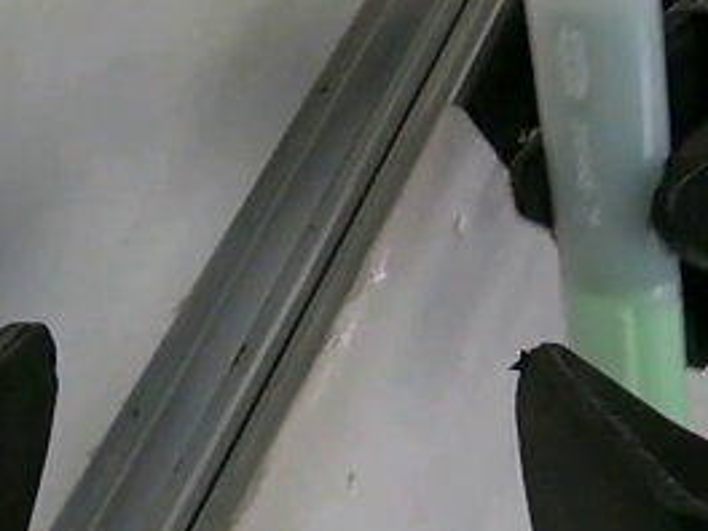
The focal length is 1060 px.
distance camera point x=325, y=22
0.430 m

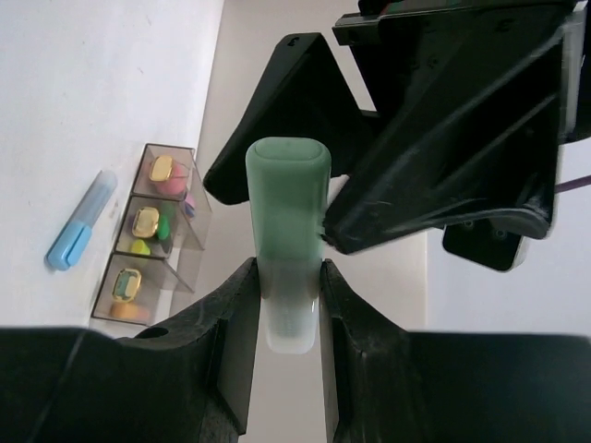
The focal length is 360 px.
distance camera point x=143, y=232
0.435 m

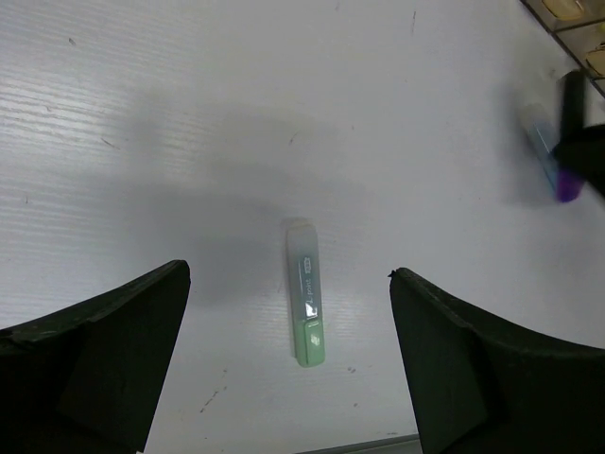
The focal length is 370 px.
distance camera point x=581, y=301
0.460 m

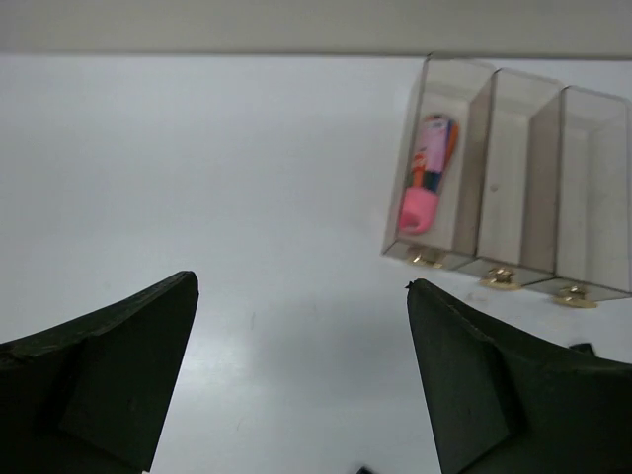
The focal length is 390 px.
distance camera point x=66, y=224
0.408 m

